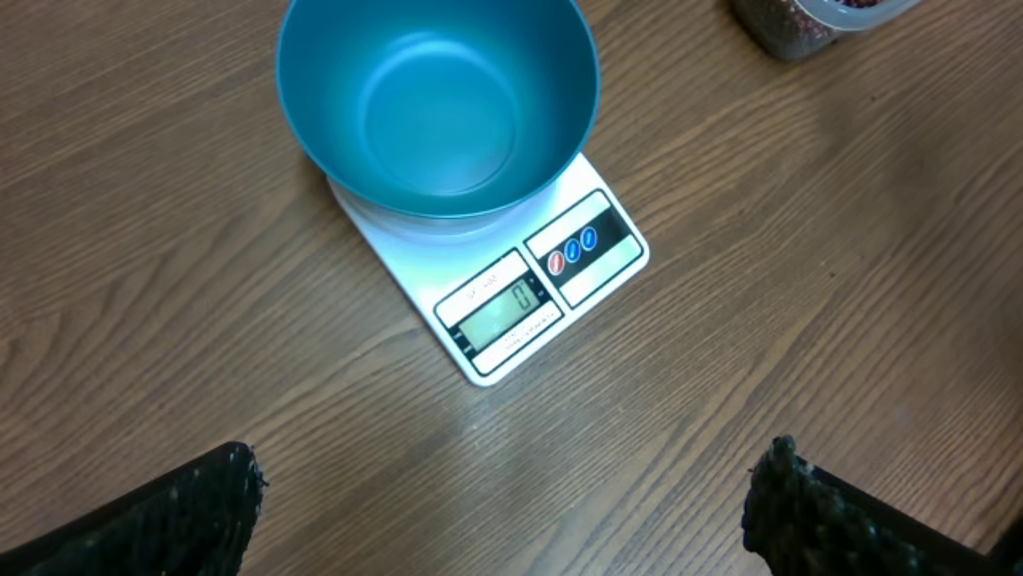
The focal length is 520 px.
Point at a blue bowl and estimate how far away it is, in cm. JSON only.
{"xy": [438, 88], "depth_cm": 32.8}
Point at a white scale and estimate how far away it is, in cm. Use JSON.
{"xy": [502, 274], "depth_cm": 33.3}
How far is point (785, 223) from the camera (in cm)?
39.2
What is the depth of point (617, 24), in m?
0.408
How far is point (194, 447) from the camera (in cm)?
30.7
